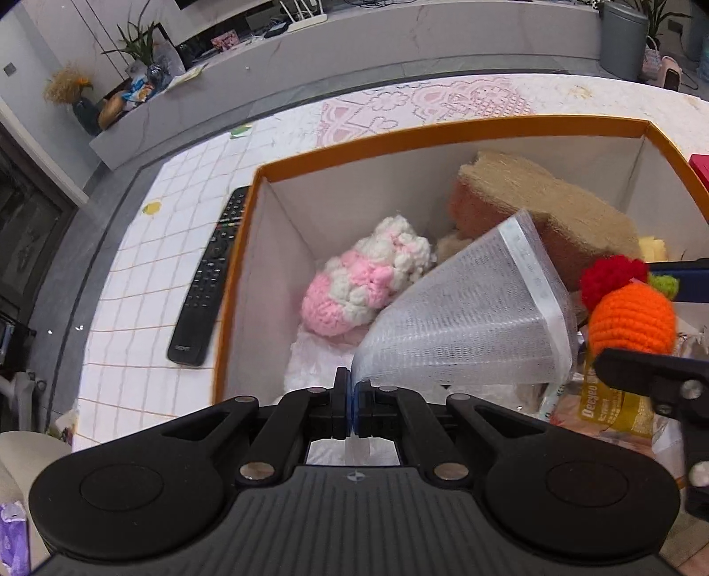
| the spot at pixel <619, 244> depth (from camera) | 12.9 cm |
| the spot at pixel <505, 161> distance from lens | 17.3 cm |
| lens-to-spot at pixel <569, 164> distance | 18.8 cm |
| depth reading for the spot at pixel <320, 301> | 19.1 cm |
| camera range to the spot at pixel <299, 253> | 25.7 cm |
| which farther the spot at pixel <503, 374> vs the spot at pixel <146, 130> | the spot at pixel <146, 130> |
